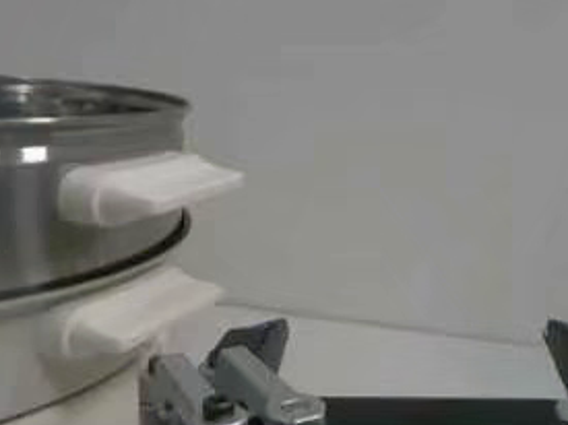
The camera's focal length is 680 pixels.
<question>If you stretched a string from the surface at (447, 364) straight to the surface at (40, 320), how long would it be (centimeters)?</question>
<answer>38.9</answer>
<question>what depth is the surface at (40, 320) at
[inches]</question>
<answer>12.0</answer>
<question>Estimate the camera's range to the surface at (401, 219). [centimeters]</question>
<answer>62.7</answer>
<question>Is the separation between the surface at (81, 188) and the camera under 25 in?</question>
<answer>Yes.</answer>
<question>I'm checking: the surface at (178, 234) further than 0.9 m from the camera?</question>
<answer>No.</answer>
